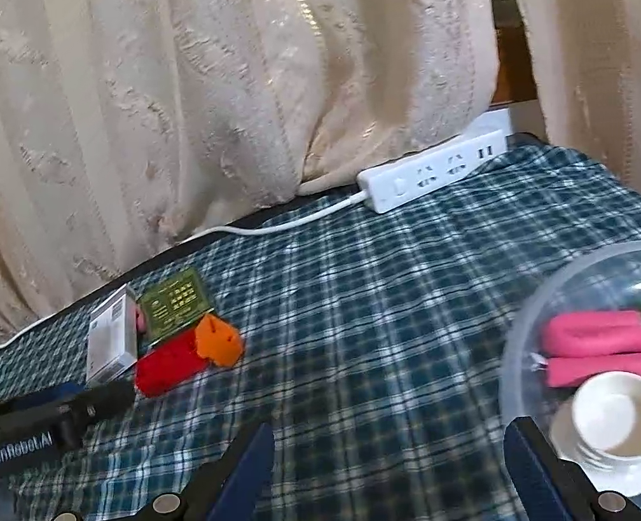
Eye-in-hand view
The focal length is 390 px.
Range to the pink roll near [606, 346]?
0.157 m.
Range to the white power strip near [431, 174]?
0.417 m.
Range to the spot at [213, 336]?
0.288 m.
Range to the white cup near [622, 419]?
0.127 m.
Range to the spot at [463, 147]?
0.414 m.
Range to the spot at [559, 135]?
0.457 m.
